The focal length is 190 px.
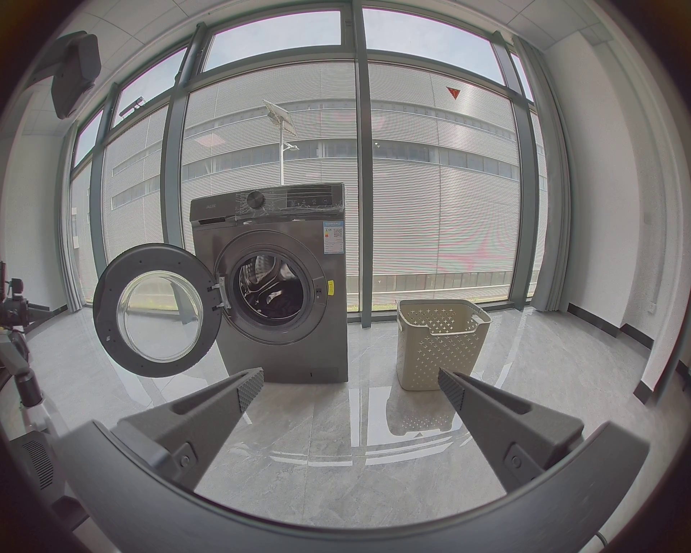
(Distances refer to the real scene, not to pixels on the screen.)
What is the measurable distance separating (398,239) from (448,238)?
0.399 meters

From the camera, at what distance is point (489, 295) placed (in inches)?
56.39

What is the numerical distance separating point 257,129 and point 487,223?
186.3 cm

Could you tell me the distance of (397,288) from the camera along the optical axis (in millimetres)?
1348

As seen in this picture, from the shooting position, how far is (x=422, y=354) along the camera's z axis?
0.661m

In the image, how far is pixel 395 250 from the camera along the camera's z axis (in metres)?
1.259

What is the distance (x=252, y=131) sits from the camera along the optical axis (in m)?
1.034

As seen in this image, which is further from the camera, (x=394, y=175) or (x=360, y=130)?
(x=394, y=175)

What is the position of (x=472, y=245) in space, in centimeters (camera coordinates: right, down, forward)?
(98.0, -23.9, 128.5)

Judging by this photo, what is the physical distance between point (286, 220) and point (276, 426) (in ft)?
2.460

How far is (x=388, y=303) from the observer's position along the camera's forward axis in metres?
1.373

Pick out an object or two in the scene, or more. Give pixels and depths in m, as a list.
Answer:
- drum [276, 296]: 0.724 m
- basket [435, 346]: 0.644 m

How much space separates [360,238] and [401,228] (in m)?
0.299

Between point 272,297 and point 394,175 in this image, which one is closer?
point 272,297

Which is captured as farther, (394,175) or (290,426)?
(394,175)

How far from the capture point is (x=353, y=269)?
128.0cm

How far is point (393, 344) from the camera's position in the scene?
107.4 centimetres

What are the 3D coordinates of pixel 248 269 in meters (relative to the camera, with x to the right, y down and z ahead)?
(-0.379, -0.026, 0.678)
